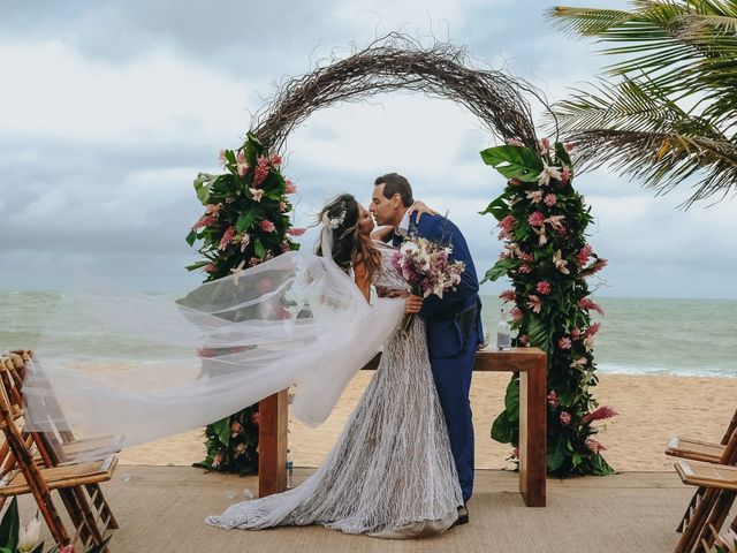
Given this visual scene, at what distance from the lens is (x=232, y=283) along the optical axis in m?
5.32

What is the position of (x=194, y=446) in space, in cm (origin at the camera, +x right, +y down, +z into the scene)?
(-191, 186, 1004)

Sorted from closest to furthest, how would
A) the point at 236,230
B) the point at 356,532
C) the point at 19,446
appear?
1. the point at 19,446
2. the point at 356,532
3. the point at 236,230

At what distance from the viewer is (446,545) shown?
16.7 feet

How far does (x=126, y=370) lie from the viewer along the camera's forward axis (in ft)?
15.9

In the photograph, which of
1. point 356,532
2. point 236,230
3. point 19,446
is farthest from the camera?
point 236,230

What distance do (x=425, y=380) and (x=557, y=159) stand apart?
8.00ft

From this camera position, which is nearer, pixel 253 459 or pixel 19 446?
pixel 19 446

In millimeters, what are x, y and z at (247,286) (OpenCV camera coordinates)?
(-704, 57, 5320)

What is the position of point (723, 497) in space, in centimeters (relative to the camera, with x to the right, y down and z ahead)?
(177, 110, 458)

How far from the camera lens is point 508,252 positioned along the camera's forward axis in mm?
7184

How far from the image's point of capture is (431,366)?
5.45m

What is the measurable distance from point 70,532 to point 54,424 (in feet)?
3.55

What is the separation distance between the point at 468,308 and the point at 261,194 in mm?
2108

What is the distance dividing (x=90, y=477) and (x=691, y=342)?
31909 millimetres

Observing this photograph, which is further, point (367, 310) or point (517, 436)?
point (517, 436)

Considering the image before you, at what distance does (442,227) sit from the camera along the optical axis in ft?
17.7

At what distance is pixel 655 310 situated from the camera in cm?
4462

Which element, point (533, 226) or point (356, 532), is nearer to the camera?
point (356, 532)

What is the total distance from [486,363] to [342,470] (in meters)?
1.23

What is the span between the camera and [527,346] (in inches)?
276

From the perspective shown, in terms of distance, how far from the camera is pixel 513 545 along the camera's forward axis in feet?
16.8

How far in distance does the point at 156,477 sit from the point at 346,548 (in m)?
2.49
